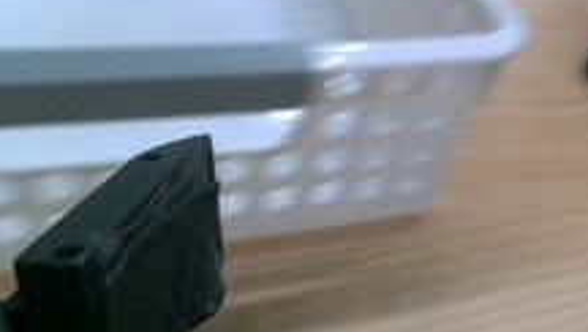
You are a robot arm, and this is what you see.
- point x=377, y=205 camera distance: 20.7 cm
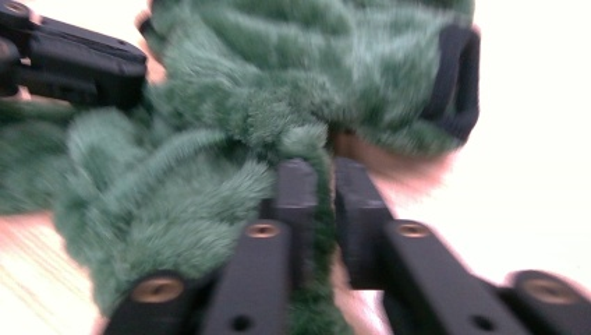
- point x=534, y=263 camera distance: 10.5 cm
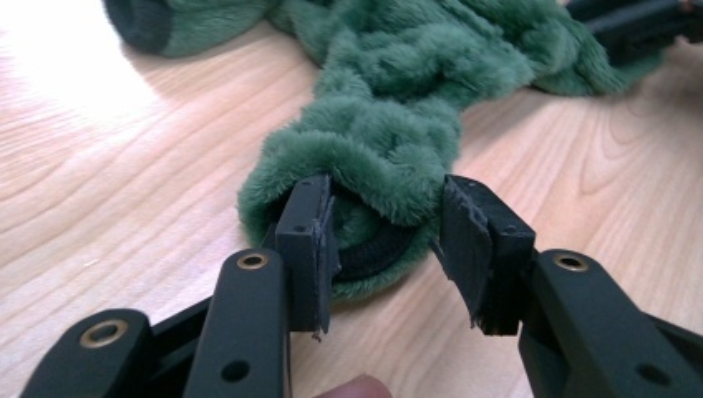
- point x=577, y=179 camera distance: 15.2 cm
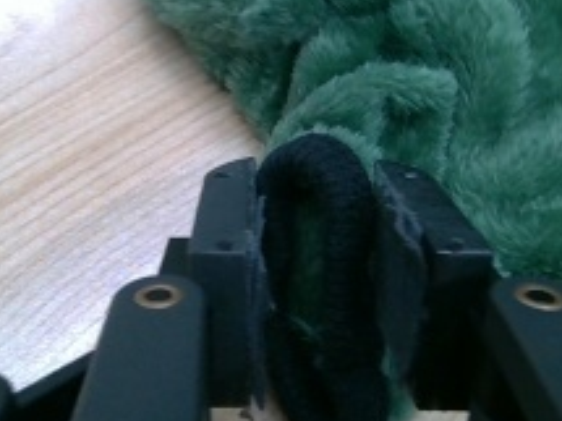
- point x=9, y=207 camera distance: 11.1 cm
